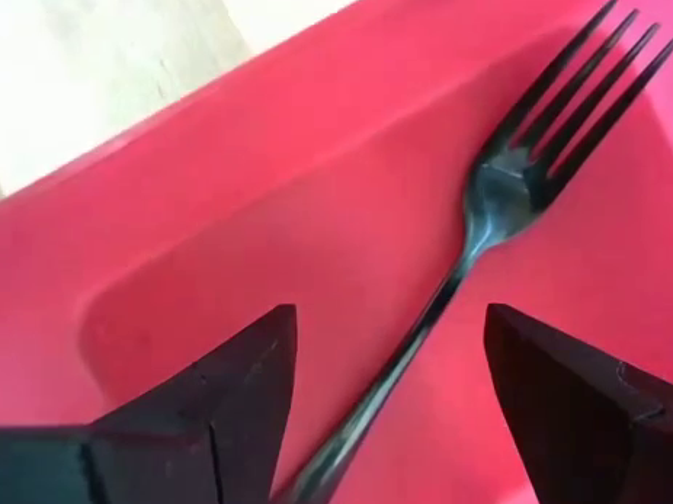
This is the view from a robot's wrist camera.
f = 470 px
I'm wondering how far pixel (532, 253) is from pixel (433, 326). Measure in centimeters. Roughly 3.5 centimeters.
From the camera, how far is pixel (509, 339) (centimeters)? Roughly 9.3 centimeters.
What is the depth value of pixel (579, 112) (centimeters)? Roughly 12.5 centimeters.
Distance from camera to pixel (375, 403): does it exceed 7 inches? No.
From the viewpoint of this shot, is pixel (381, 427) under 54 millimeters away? No.
